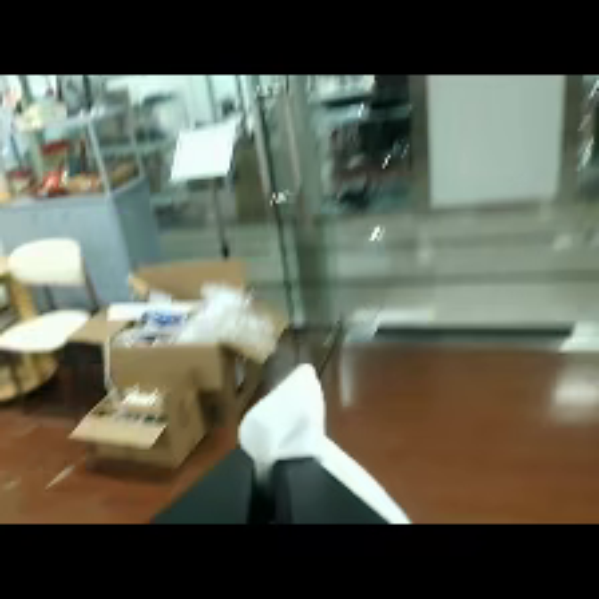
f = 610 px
How far is the surface at (x=292, y=469) from where the picture was taken in inches? Number only.
6.4

Work out how far the surface at (x=359, y=506) is from the camera's viewpoint. Measure in inches. Number only.
5.5

Give me the range from the camera to the surface at (x=266, y=474). Measure in inches. Number only.
6.5

